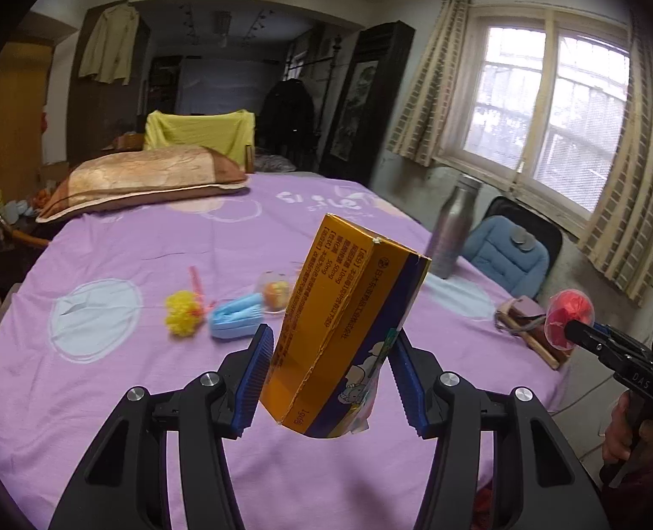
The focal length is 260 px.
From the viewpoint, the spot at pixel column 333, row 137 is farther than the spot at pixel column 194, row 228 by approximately 1.656 meters.
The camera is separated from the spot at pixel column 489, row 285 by 0.499 meters.
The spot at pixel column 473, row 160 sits 1.270 meters from the camera.
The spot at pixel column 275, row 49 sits 3.681 meters from the camera.
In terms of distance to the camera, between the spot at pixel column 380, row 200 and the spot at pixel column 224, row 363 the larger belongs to the spot at pixel column 380, row 200.
